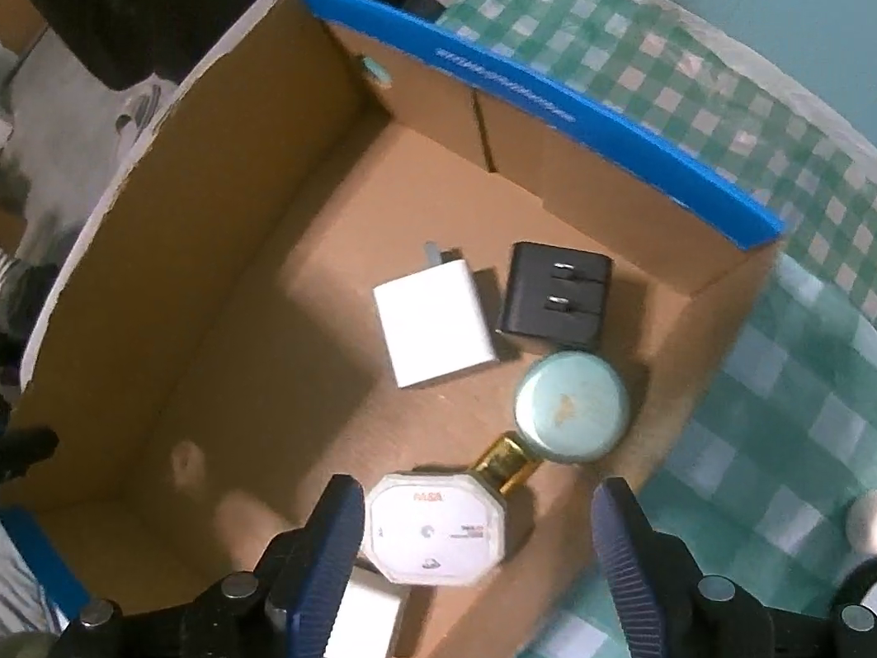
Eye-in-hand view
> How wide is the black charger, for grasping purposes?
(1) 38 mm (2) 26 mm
1
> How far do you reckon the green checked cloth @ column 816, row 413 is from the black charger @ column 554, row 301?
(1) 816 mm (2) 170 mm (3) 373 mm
2
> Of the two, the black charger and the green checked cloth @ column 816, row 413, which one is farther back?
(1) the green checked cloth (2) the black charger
1
